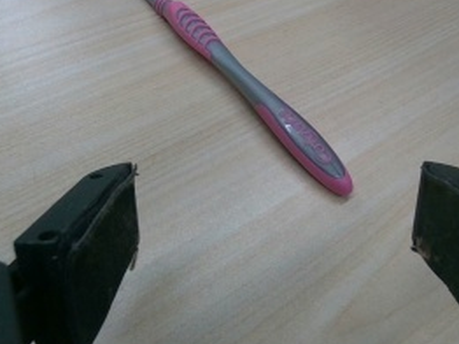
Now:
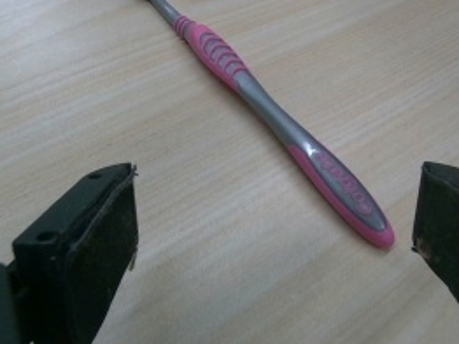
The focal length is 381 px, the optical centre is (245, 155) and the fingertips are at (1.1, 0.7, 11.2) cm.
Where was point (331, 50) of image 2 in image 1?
[301, 28]
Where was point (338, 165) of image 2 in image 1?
[301, 121]
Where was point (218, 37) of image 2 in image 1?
[193, 12]
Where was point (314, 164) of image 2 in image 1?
[279, 120]
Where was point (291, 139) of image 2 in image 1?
[259, 100]
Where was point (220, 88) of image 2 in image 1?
[195, 59]
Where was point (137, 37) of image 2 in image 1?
[119, 16]
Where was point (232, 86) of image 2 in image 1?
[205, 56]
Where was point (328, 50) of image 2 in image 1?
[298, 28]
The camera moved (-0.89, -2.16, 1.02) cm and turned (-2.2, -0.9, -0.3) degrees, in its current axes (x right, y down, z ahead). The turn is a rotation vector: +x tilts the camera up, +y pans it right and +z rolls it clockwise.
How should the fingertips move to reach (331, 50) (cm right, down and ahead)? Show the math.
Same point in image 1: (301, 28)
Lens distortion: small
Without the rotation = (301, 28) rotated by (2.2, 0.9, 0.3) degrees = (309, 12)
Disparity in y = 12 - 50 = -38 px
Pixels from centre = 12 - 155 = -143 px
Depth = (focal length · move down - pixels from centre · move ahead) / disparity = (381 · (-2.16) - (-143) · 1.02) / (-38) = (-822.96 - (-145.86)) / (-38) = -677.1 / (-38) = 17.8 cm
Right of the camera = (x - centre x) · depth / focal length = (331 - 245) · 17.8 / 381 = 4.0 cm
Down from the camera = (y - centre y) · depth / focal length = (50 - 155) · 17.8 / 381 = -4.9 cm
From the fingertips = (right, down, depth) - fingertips = (4.0, -4.9, 17.8) - (1.1, 0.7, 11.2) = (2.9, -5.6, 6.6) cm
Would the fingertips close on that exact spot? no
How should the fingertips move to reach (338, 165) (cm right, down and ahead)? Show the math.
Same point in image 1: (301, 121)
Lens distortion: small
Without the rotation = (301, 121) rotated by (2.2, 0.9, 0.3) degrees = (308, 106)
Disparity in y = 106 - 165 = -59 px
Pixels from centre = 106 - 155 = -49 px
Depth = (focal length · move down - pixels from centre · move ahead) / disparity = (381 · (-2.16) - (-49) · 1.02) / (-59) = (-822.96 - (-49.98)) / (-59) = -772.98 / (-59) = 13.1 cm
Right of the camera = (x - centre x) · depth / focal length = (338 - 245) · 13.1 / 381 = 3.2 cm
Down from the camera = (y - centre y) · depth / focal length = (165 - 155) · 13.1 / 381 = 0.3 cm
From the fingertips = (right, down, depth) - fingertips = (3.2, 0.3, 13.1) - (1.1, 0.7, 11.2) = (2.1, -0.4, 1.9) cm
Would the fingertips close on that exact spot? no
